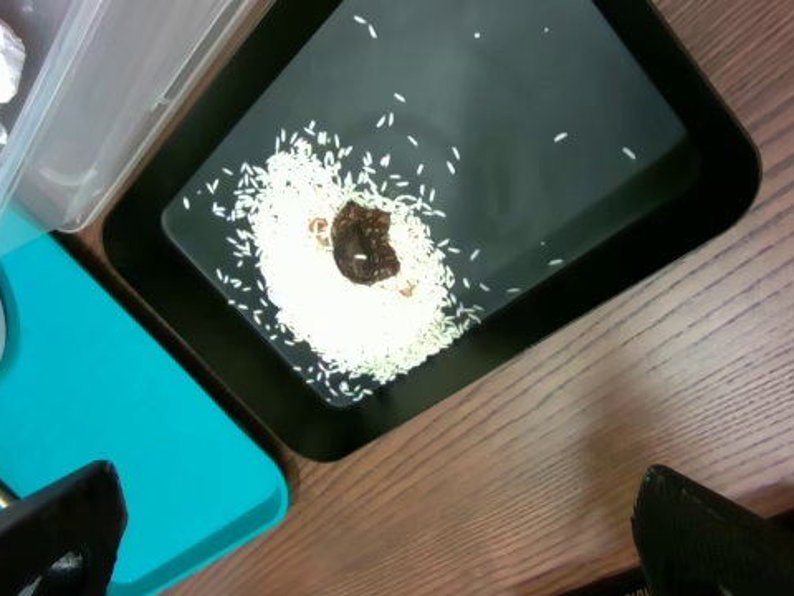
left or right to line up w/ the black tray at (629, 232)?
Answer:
right
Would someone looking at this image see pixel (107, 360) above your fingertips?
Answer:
yes
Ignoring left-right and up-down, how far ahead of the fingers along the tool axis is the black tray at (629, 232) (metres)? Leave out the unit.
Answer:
0.171
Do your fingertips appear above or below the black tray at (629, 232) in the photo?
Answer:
below
